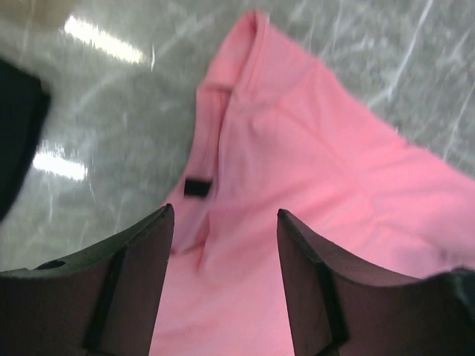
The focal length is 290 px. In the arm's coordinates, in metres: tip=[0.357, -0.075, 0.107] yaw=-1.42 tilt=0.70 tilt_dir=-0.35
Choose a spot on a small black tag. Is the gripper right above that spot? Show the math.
Small black tag: at (195, 187)
Spot straight below the gripper: (186, 171)
Error right in the image ≈ 0.006 m
Error up in the image ≈ -0.013 m
Image right, in the arm's axes = (cos(yaw), sin(yaw)) = (cos(-1.42), sin(-1.42)) = (0.150, -0.989)
Image up, in the arm's axes = (-sin(yaw), cos(yaw)) = (0.989, 0.150)
Move = error right × image right + error up × image up = 0.006 × (0.150, -0.989) + (-0.013) × (0.989, 0.150) = (-0.012, -0.008) m
Goal = tip + move = (0.357, -0.075) + (-0.012, -0.008) = (0.345, -0.083) m
Distance to move = √((-0.012)² + (-0.008)²) = 0.014 m
Lined up (within 0.02 m)? 0.014 < 0.02, so yes
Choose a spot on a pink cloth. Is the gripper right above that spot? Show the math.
Pink cloth: at (284, 140)
Spot straight below the gripper: (186, 171)
Error right in the image ≈ 0.088 m
Error up in the image ≈ 0.021 m
Image right, in the arm's axes = (cos(yaw), sin(yaw)) = (cos(-1.42), sin(-1.42)) = (0.150, -0.989)
Image up, in the arm's axes = (-sin(yaw), cos(yaw)) = (0.989, 0.150)
Move = error right × image right + error up × image up = 0.088 × (0.150, -0.989) + 0.021 × (0.989, 0.150) = (0.034, -0.084) m
Goal = tip + move = (0.357, -0.075) + (0.034, -0.084) = (0.391, -0.159) m
Distance to move = √(0.034² + (-0.084)²) = 0.091 m
Lined up (within 0.02 m)? 0.091 ≥ 0.02, so no
